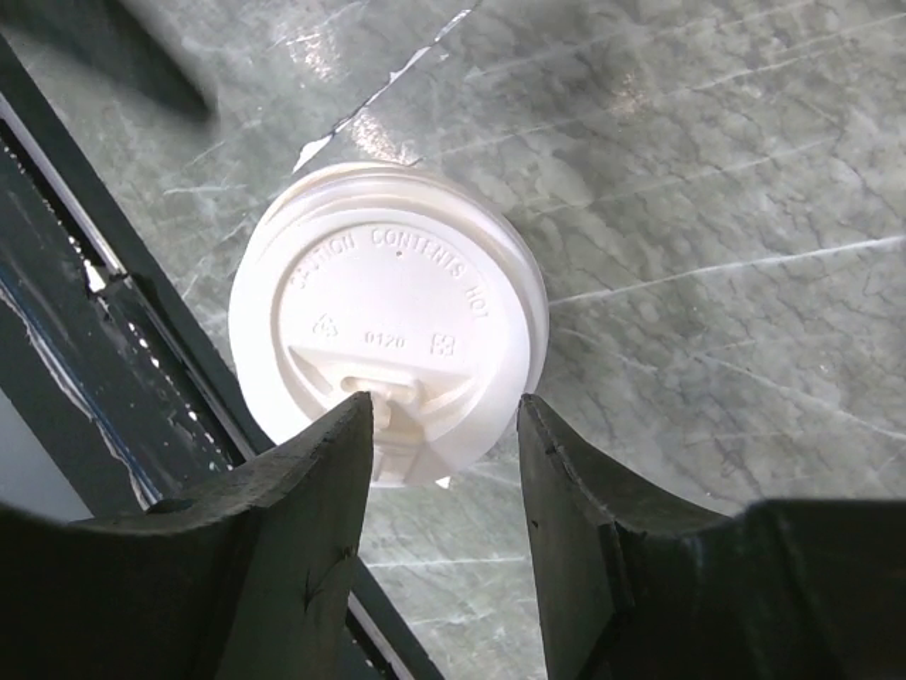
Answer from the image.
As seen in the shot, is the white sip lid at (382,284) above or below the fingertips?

above

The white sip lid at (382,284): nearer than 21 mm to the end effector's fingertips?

no

